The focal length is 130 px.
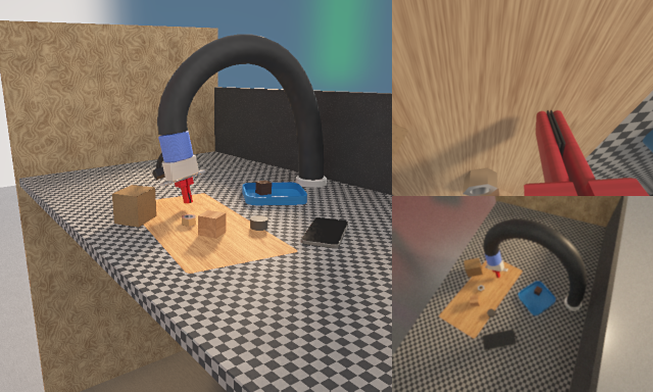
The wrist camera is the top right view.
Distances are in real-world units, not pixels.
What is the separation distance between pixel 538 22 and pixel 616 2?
0.04 metres

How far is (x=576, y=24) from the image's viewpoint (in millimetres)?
71

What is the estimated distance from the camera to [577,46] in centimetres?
7.8

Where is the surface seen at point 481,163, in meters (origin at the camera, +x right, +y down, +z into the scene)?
(-0.043, 0.070, 0.138)

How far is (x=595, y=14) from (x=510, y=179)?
0.20m

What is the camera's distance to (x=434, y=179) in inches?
5.56

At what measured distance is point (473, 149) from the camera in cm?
12.0

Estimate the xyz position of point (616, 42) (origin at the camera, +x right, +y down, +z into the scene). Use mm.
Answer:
(55, -32, 81)

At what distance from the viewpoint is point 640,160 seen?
0.739ft

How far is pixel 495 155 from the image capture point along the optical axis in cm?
13.3

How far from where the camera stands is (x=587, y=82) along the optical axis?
9.6cm

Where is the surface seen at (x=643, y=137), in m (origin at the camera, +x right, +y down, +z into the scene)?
(0.153, 0.050, 0.170)

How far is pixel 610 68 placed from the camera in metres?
0.09

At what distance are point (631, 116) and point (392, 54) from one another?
18.7 centimetres

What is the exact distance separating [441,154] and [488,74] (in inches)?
3.58

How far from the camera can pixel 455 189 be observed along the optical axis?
16.6 cm

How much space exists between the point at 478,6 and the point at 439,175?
160mm

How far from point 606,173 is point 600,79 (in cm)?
22.3
